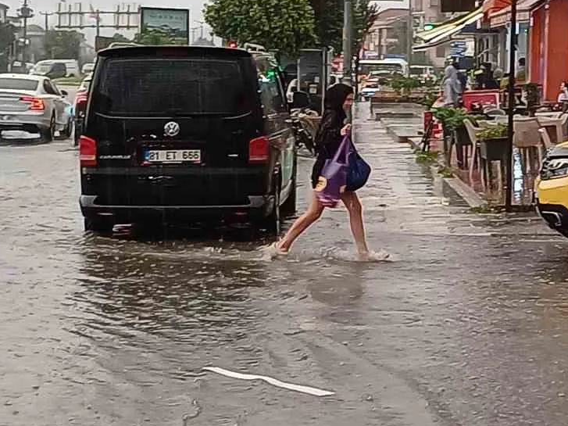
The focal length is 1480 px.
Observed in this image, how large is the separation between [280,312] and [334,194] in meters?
2.71

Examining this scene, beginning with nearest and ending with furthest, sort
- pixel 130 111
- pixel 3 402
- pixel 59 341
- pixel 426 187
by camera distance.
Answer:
1. pixel 3 402
2. pixel 59 341
3. pixel 130 111
4. pixel 426 187

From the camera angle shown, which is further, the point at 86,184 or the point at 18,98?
the point at 18,98

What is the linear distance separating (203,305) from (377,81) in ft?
204

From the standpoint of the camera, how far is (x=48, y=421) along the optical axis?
7267 millimetres

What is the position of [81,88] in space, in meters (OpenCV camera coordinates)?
(-4.29, -2.64, 32.02)

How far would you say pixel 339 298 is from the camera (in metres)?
10.9

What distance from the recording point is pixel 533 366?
847cm

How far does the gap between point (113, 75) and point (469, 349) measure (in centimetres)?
618

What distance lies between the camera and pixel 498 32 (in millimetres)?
48065

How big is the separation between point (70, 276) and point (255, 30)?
29.8 m

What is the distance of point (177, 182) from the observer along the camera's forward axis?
14014 mm

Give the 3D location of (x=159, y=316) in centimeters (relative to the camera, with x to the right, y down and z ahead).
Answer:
(-84, 71, 1016)

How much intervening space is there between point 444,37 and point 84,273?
90.5 ft

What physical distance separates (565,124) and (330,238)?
5.17 meters

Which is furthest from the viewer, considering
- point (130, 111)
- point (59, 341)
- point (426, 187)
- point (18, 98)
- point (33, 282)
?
point (18, 98)

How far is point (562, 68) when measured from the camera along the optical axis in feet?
117

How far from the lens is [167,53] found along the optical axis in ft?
46.1

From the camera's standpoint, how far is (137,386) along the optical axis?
8.01m

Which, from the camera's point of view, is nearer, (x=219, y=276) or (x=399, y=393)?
(x=399, y=393)

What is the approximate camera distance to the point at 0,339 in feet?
30.7

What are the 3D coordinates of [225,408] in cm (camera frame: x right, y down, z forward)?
(-29, 98, 750)

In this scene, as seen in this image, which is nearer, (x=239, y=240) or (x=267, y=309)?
(x=267, y=309)
